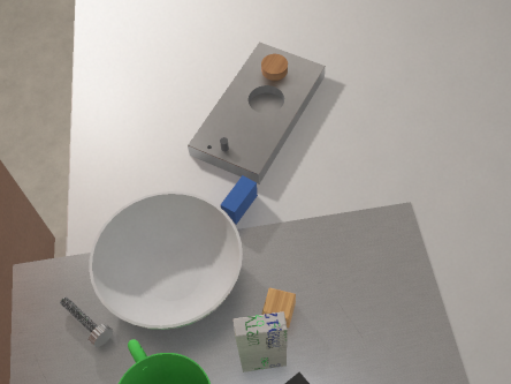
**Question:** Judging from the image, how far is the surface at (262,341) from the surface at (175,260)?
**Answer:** 7 inches

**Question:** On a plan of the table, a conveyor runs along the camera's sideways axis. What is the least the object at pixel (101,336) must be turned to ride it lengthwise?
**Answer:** 42 degrees

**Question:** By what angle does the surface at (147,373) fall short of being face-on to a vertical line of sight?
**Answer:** 90 degrees

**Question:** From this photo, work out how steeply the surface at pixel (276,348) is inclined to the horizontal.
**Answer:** 90 degrees

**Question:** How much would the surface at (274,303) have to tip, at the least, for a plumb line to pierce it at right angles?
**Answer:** 0 degrees

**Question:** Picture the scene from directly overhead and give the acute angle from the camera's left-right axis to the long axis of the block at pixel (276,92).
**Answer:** 62 degrees

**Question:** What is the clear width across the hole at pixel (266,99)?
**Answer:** 2 inches

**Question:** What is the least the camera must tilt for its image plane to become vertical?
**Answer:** 57 degrees

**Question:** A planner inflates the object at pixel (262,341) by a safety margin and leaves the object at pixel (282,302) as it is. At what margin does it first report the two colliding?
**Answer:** 1 inch

